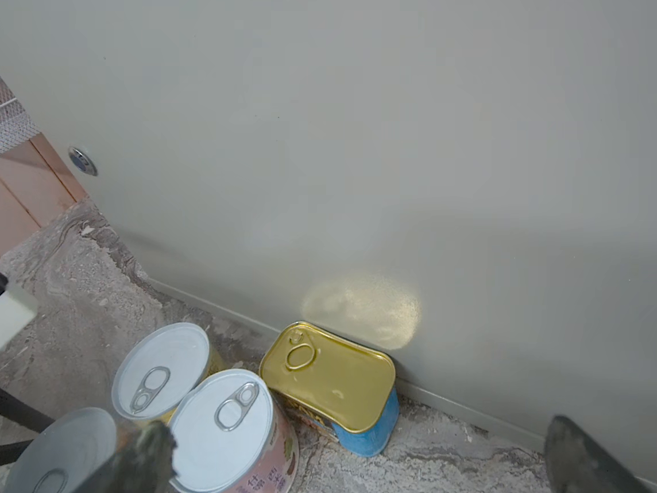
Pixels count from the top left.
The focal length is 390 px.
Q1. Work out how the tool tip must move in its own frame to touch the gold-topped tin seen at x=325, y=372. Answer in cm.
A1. Left by 1.8cm, down by 13.0cm, forward by 14.2cm.

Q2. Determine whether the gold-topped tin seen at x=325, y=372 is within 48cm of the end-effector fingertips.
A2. Yes.

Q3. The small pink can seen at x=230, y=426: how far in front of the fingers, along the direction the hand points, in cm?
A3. 10.8cm.

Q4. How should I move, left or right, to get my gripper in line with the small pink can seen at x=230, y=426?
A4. Left.

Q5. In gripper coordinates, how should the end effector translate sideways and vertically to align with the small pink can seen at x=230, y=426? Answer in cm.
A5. Left by 7.9cm, down by 13.9cm.

